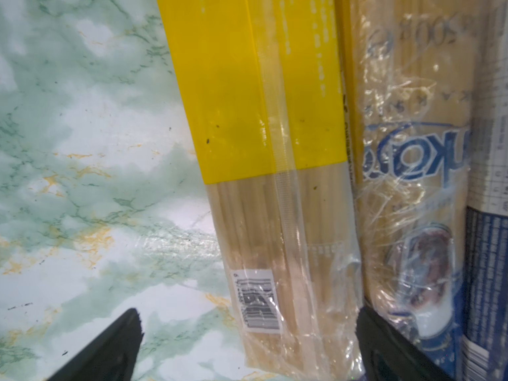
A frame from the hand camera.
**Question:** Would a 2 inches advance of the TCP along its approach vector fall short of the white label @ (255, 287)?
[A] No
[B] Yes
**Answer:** [A]

